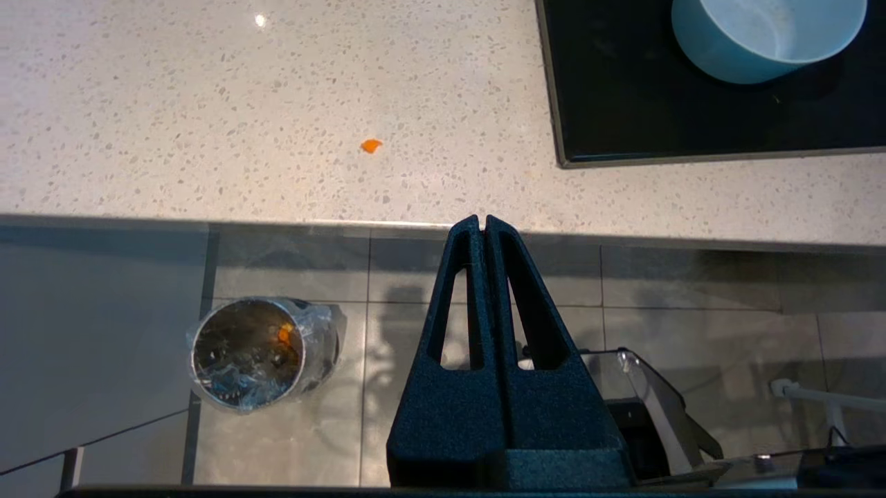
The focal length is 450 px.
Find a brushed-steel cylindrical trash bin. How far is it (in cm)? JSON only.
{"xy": [263, 355], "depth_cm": 87.7}
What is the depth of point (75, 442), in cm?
60.6
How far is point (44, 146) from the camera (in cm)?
27.6
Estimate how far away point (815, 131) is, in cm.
33.0
